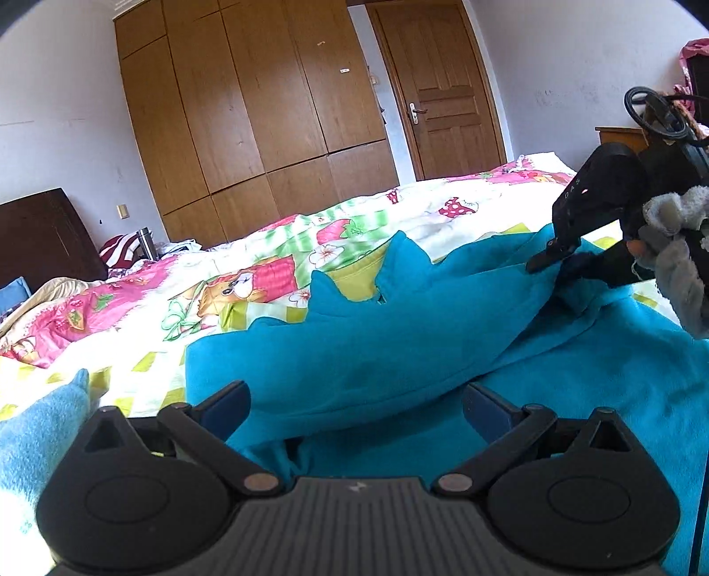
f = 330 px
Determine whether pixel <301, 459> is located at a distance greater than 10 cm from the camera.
Yep

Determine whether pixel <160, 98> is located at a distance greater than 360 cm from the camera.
Nope

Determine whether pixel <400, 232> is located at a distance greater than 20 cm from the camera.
Yep

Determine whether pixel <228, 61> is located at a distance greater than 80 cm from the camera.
Yep

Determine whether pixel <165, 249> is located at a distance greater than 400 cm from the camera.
Nope

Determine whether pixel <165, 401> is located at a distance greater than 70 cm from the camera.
Nope

